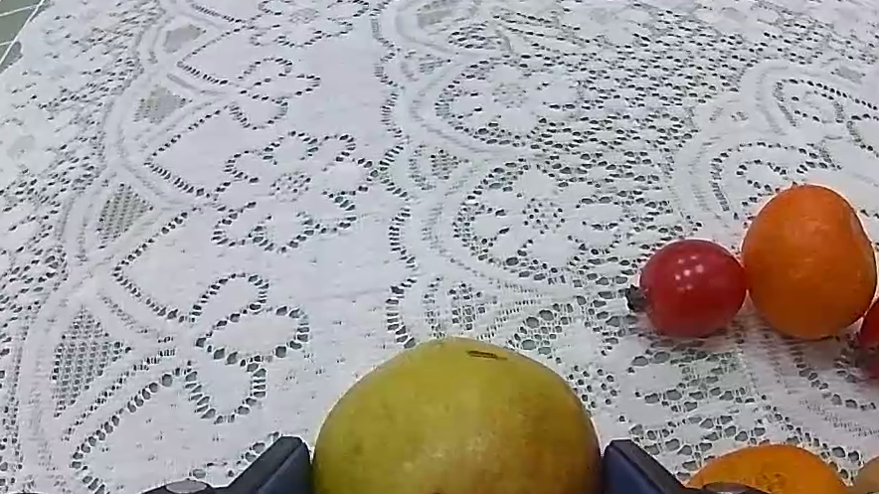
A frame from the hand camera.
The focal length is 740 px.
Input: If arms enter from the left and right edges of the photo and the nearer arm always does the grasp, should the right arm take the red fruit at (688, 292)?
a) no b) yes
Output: b
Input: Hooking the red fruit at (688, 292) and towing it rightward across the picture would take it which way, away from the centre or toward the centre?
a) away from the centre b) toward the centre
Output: a
